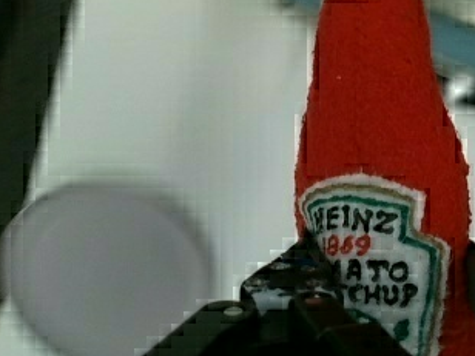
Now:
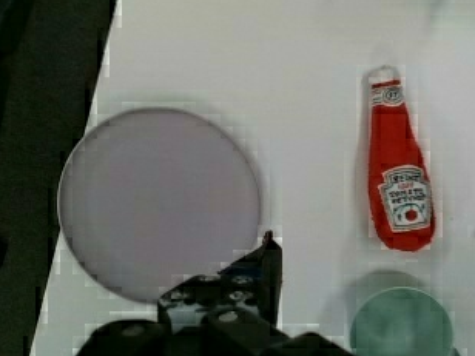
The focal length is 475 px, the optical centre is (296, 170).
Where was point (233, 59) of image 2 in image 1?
out of view
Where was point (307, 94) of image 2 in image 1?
out of view
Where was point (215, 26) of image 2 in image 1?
out of view
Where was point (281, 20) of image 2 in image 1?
out of view
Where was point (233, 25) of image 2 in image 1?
out of view
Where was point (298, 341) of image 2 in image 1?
on the gripper
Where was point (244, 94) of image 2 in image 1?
out of view
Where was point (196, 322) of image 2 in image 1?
on the gripper
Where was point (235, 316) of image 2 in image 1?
on the gripper
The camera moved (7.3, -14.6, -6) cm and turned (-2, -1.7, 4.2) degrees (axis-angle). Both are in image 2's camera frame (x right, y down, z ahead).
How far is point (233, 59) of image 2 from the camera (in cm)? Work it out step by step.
Same point in image 1: out of view, so can't triangulate
Estimated depth: about 51.9 cm
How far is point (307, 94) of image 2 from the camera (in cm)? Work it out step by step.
Same point in image 1: out of view, so can't triangulate
Estimated depth: about 53.1 cm
